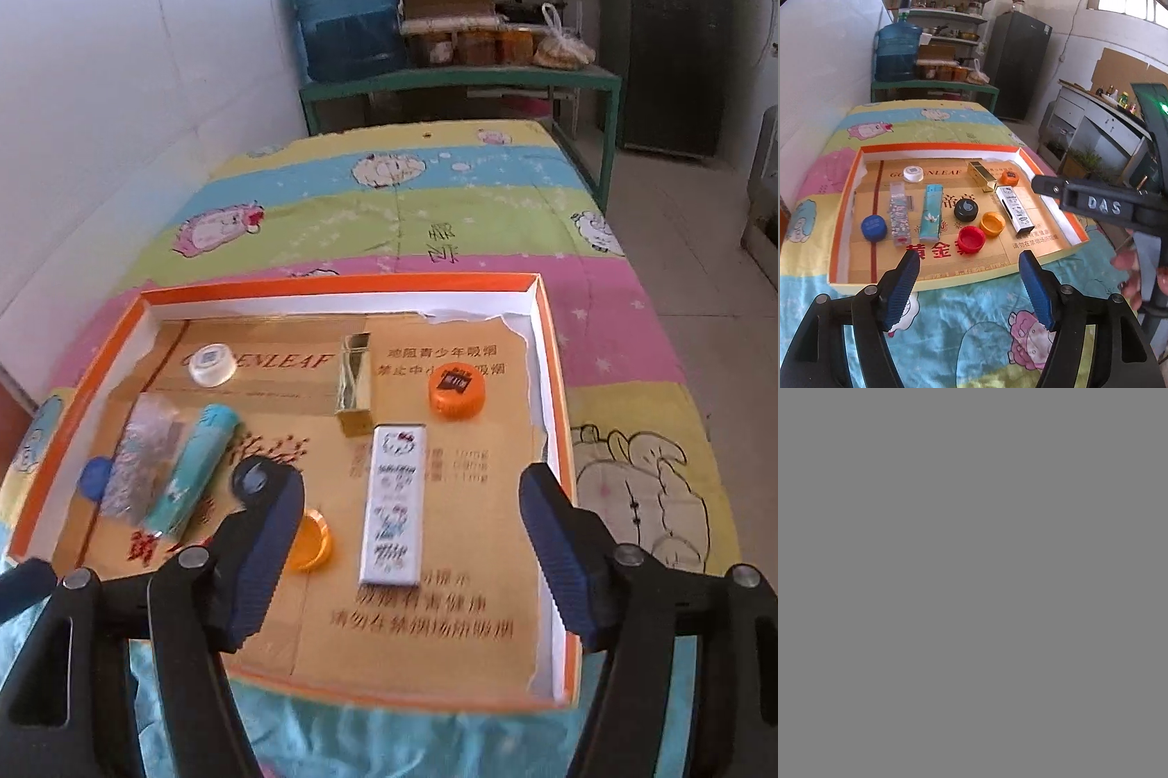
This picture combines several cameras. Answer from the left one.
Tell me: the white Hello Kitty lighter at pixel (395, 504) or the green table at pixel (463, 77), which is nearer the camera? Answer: the white Hello Kitty lighter
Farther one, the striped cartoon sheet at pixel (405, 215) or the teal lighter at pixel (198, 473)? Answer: the striped cartoon sheet
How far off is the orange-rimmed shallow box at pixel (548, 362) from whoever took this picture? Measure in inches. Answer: 8.4 in
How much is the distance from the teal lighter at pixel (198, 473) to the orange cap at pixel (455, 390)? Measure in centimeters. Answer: 14.2 cm
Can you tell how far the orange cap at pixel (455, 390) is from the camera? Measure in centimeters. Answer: 21.6 cm
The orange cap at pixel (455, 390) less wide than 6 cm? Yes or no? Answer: yes
